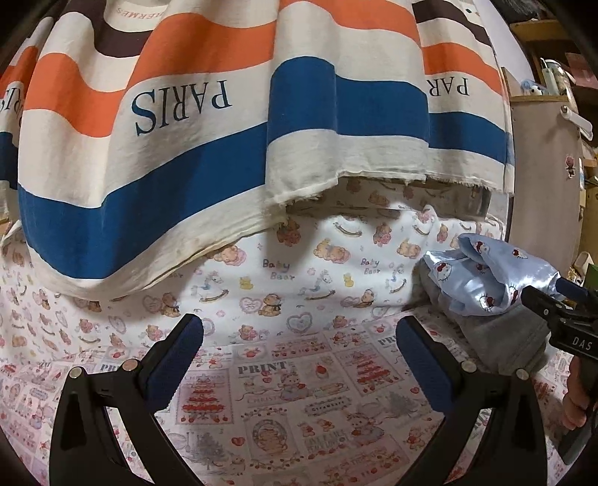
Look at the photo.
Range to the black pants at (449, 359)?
No black pants in view, so I can't say.
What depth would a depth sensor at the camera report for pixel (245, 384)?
19 cm.
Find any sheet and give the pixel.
(284, 381)
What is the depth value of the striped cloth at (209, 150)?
20 cm.
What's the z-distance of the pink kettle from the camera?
I can't see the pink kettle here.
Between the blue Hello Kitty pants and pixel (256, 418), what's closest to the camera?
Pixel (256, 418).
